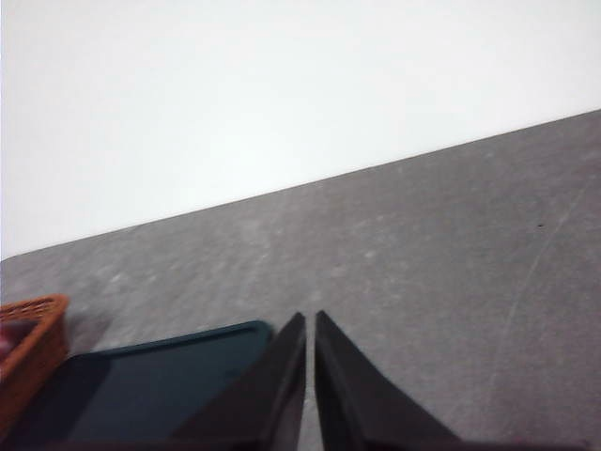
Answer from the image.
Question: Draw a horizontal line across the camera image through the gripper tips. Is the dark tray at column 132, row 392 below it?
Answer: yes

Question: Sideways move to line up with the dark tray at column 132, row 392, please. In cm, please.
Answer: 17 cm left

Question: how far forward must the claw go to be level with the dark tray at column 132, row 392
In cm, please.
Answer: 23 cm

